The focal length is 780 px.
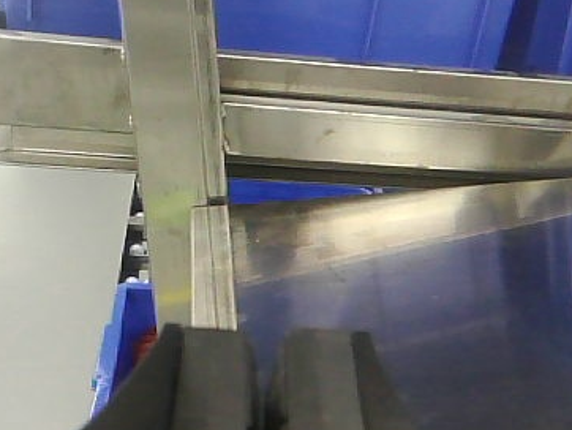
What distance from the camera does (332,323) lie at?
0.406m

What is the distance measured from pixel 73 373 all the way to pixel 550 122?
1259mm

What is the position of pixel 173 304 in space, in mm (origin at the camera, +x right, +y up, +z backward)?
(-86, -68, -594)

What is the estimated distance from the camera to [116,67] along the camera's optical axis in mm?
569

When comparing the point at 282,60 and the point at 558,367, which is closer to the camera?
the point at 558,367

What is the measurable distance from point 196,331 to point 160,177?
45.4cm

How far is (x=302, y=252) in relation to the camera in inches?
19.18

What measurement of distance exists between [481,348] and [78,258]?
1.864 metres

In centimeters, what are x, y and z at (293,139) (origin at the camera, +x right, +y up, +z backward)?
(0.5, 5.4, -56.6)

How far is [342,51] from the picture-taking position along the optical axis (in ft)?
2.236

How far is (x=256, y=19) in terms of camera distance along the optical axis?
0.655 metres

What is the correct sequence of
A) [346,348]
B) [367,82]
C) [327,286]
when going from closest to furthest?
[346,348]
[327,286]
[367,82]

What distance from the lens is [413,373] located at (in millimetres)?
363

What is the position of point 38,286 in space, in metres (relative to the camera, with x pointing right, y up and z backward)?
(-0.634, -0.185, -1.978)

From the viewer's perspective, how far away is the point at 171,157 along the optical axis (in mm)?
551

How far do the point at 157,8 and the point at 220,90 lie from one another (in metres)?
0.069

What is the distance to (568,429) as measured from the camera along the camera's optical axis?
327 millimetres

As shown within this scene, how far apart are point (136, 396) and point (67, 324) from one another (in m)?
1.790

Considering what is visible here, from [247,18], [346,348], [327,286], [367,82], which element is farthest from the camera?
[247,18]

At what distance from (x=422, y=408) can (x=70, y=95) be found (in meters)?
0.366

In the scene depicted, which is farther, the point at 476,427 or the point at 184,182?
the point at 184,182

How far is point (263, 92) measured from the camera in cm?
59.1

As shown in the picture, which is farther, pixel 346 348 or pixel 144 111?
pixel 144 111
